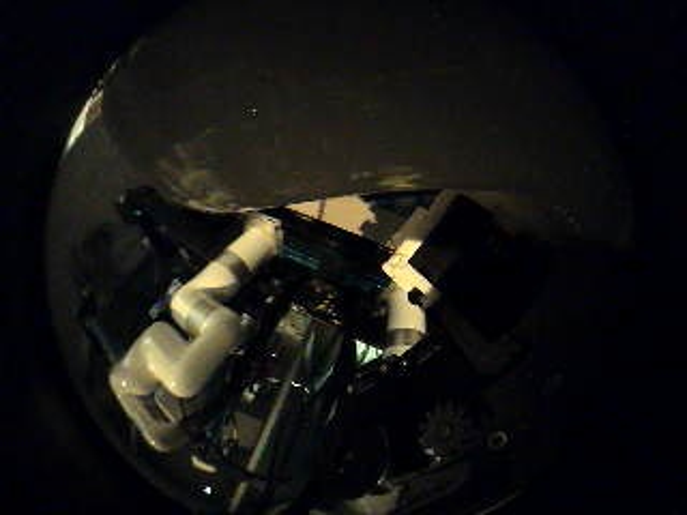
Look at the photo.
<question>Find the distance between the point at (x=366, y=215) and the camera.</question>
<answer>28.3 centimetres</answer>
<question>Compared with the point at (x=318, y=269), is the point at (x=222, y=288) farther from the camera? (yes/no)</question>
<answer>no</answer>
<question>The point at (x=215, y=273) — depth?</question>
<answer>29.8 centimetres</answer>
<question>If I'm looking through this camera, how far away is the point at (x=260, y=215)?</question>
<answer>41.6 centimetres</answer>
